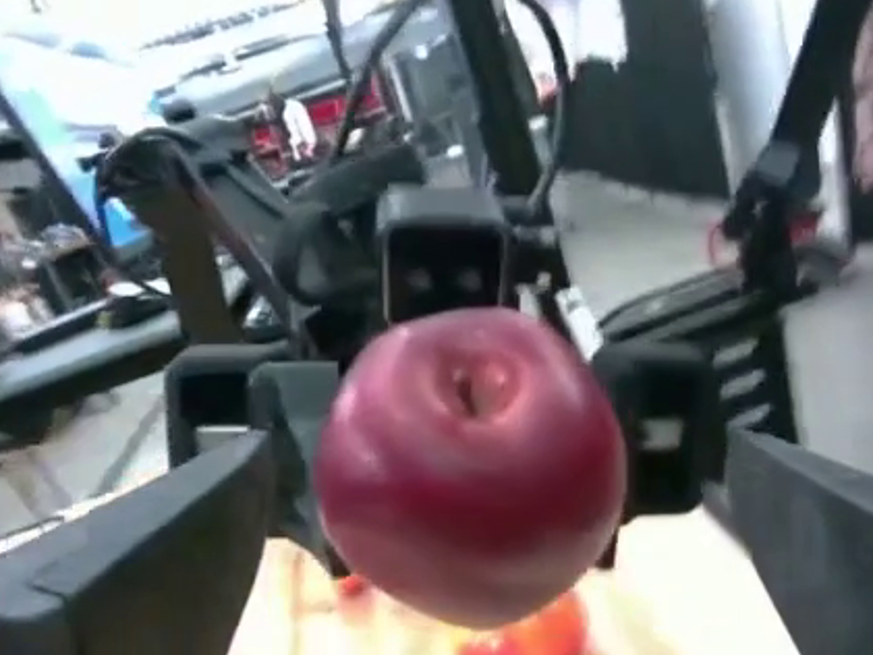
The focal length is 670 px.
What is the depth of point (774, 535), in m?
0.093
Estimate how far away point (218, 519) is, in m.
0.085
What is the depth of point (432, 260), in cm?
23.9
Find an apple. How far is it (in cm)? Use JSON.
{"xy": [467, 473], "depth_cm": 12.7}
